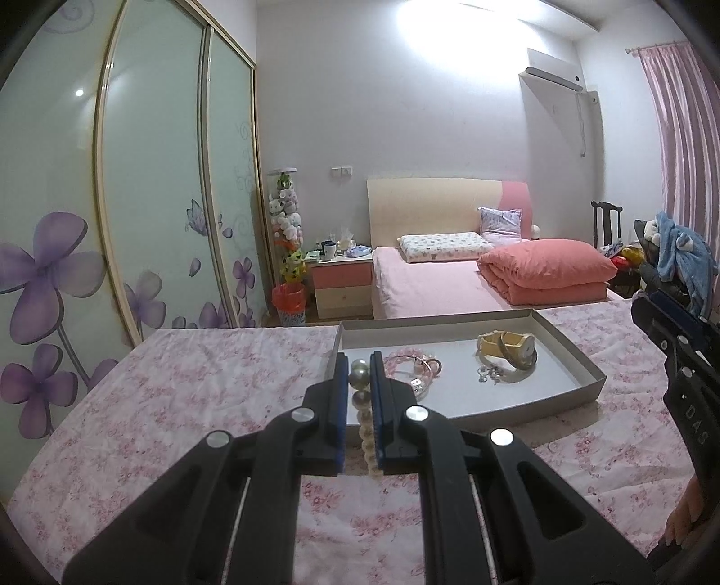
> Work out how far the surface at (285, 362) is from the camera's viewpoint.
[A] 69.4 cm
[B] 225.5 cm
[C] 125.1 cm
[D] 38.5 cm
D
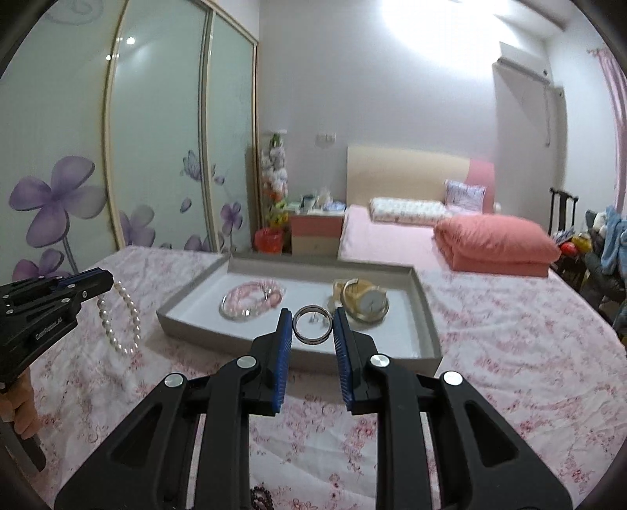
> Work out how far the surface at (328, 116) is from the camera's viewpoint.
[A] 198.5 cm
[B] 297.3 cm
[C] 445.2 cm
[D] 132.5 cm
A
